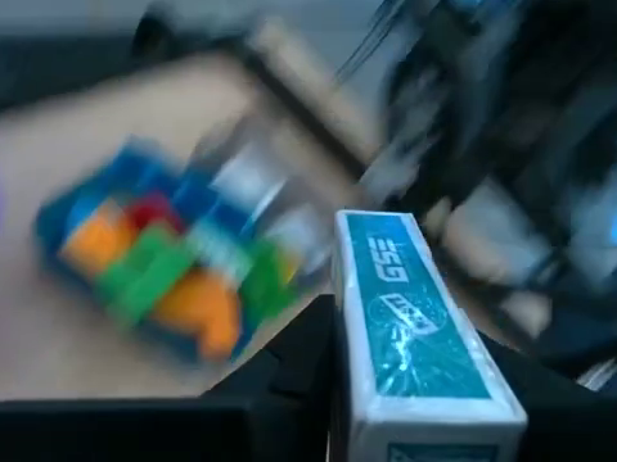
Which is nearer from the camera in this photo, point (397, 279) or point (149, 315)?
point (397, 279)

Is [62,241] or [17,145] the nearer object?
[62,241]

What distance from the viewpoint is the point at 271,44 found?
25.81 inches

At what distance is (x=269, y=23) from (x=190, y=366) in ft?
1.846

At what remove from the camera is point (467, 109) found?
0.804 feet

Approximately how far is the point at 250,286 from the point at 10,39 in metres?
0.358

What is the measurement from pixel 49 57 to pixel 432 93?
394 millimetres

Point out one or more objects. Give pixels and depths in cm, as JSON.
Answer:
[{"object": "teal-and-white card box", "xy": [418, 336], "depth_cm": 6.5}]

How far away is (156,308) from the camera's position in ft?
0.998

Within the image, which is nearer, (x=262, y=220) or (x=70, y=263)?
(x=70, y=263)

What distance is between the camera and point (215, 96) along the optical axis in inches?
21.54

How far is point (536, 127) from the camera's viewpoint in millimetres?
235

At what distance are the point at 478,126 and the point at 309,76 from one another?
0.483 meters

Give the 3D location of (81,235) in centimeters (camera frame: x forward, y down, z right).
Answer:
(29.0, 0.3, -15.5)

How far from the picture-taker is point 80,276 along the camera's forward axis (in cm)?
31.0

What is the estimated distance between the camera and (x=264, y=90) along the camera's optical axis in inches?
24.01

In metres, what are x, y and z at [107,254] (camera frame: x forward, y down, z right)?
(0.293, 0.017, -0.139)

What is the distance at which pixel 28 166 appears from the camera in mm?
376
